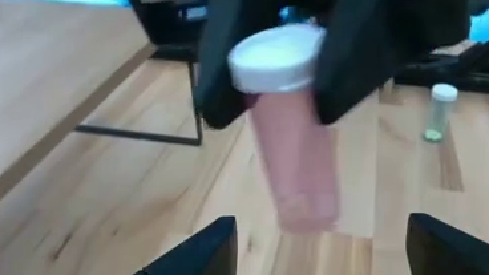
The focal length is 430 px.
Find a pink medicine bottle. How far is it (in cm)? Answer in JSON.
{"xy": [273, 57], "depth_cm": 10.7}
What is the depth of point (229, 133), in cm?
49.7
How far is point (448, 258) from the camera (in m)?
0.083
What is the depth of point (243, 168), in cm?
44.9
